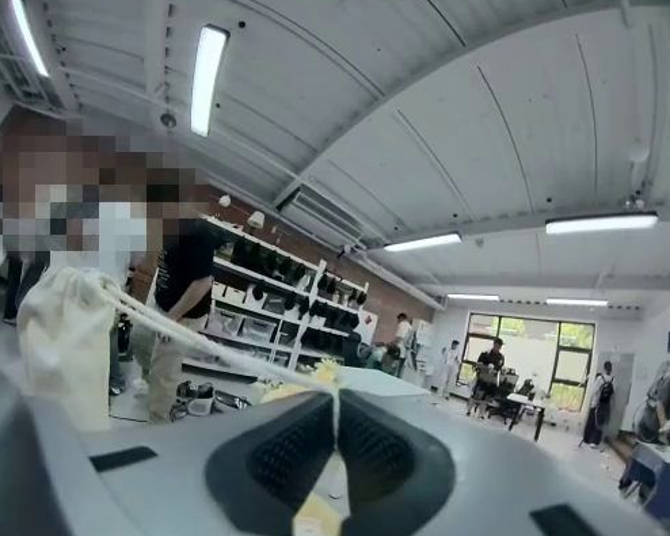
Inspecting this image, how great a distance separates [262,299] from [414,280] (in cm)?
374.3

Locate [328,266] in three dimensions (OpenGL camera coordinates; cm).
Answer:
(-12.0, 2.8, -399.3)

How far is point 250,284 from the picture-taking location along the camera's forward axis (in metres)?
2.877

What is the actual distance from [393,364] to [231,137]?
343.0cm

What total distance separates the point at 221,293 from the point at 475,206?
340.1cm

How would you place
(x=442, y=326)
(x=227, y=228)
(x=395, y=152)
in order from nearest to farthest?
(x=395, y=152), (x=227, y=228), (x=442, y=326)

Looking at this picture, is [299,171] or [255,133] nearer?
[255,133]

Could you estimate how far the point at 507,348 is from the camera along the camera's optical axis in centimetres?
388.4

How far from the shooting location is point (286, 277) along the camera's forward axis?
115.70 inches

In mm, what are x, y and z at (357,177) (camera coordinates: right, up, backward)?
(278, 1167, -2516)

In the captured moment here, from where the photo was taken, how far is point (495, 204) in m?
2.017

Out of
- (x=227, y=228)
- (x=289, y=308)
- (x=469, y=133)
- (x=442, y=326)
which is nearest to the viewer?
(x=469, y=133)

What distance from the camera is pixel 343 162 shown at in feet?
7.666

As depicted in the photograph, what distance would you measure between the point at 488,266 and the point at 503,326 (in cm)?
224.2

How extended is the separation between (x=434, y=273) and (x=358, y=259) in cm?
192.3

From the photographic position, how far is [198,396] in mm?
1428

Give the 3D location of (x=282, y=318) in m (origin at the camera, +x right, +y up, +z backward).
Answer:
(-0.746, -0.704, -2.785)

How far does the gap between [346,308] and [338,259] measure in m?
1.114

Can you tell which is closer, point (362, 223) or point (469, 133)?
point (469, 133)

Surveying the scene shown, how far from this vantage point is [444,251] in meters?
3.489

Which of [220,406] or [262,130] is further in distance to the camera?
[262,130]

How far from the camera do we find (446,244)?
324.3cm

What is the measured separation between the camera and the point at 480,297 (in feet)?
13.278
